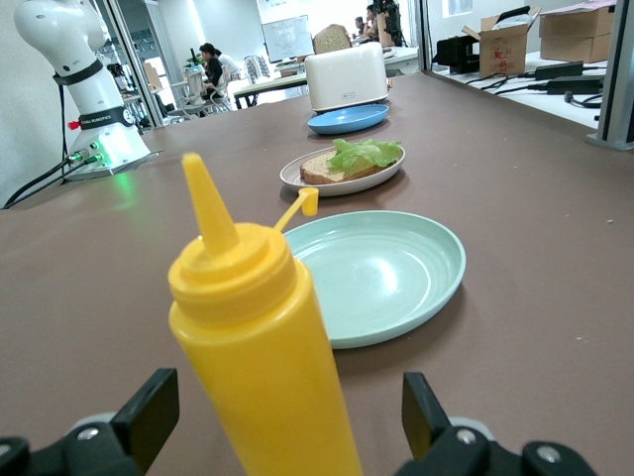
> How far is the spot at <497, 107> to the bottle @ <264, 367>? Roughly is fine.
Approximately 0.88 metres
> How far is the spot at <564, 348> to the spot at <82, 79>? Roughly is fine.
Approximately 1.12 metres
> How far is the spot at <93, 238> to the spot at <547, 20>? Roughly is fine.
Approximately 1.41 metres
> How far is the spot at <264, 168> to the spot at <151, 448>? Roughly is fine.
Approximately 0.67 metres
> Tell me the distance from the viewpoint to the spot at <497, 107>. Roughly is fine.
Approximately 0.82 metres
